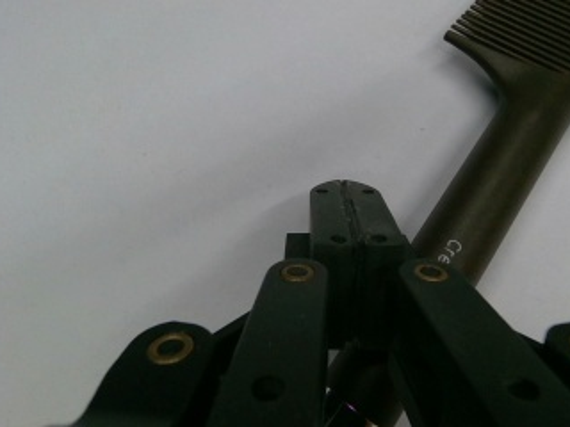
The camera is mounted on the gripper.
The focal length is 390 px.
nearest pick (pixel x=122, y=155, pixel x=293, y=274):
Pixel x=293, y=274.
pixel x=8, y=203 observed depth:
121 mm.
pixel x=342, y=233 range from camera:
79 mm.
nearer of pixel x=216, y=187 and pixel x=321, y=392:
Pixel x=321, y=392.
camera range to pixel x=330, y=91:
119 mm.
